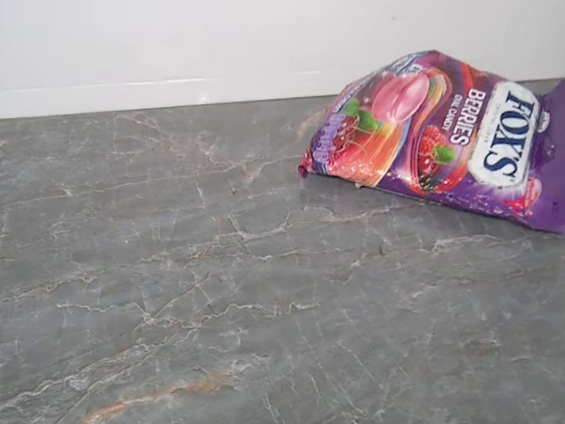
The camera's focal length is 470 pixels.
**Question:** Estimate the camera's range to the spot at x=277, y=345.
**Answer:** Looks like 0.238 meters.

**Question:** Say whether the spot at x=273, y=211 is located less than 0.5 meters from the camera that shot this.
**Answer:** Yes.

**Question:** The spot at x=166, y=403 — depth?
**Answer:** The depth is 0.215 meters.

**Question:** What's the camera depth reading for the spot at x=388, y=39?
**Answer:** I'd say 0.448 meters.

